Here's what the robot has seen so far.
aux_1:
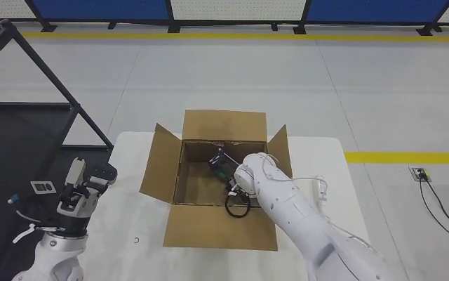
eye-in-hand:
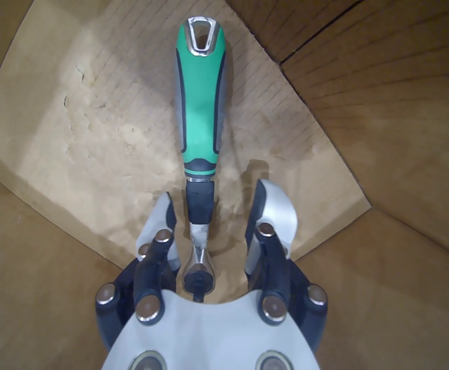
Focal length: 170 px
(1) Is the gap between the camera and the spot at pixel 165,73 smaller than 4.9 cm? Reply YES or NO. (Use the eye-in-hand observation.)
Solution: NO
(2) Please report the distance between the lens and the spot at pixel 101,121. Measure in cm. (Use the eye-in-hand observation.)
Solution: 12.9
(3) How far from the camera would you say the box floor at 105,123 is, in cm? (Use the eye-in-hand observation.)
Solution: 13.0
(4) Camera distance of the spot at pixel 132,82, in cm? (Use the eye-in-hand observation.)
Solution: 12.2
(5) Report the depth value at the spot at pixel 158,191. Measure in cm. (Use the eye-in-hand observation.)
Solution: 15.2
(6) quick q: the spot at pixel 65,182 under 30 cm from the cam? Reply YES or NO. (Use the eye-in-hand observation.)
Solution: YES
